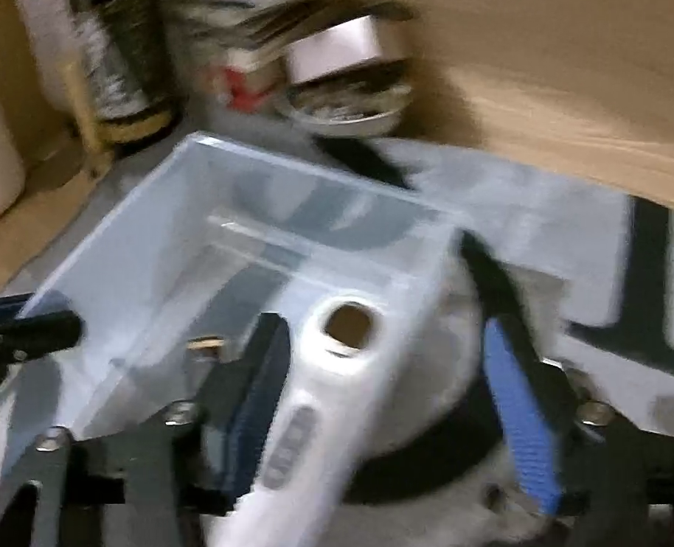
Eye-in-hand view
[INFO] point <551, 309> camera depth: 9.9 in
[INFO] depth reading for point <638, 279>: 10.1 in
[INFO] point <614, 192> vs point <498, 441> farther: point <614, 192>
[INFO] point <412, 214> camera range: 8.5 in
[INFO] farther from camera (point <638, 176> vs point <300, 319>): point <638, 176>
